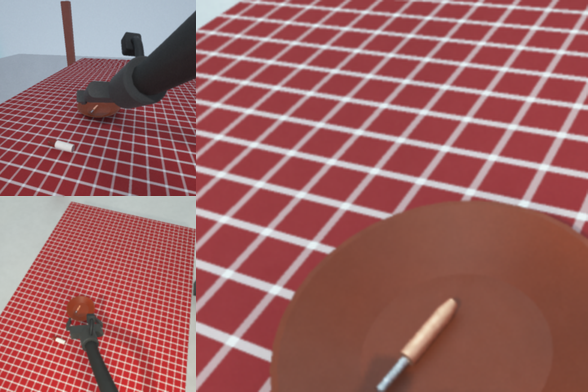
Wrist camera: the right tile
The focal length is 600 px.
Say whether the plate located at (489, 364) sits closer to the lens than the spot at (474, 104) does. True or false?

true

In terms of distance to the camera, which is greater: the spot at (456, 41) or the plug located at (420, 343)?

the spot at (456, 41)

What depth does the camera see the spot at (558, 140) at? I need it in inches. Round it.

about 14 in

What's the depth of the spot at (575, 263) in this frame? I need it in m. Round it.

about 0.26 m

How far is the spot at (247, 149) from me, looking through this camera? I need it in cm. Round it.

about 42 cm

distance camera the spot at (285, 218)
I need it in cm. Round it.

about 36 cm

